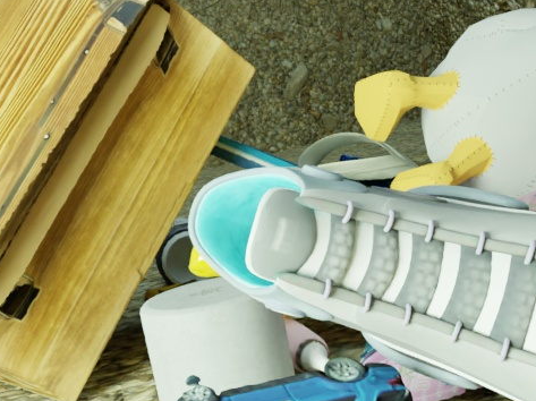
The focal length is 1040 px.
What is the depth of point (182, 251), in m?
1.02
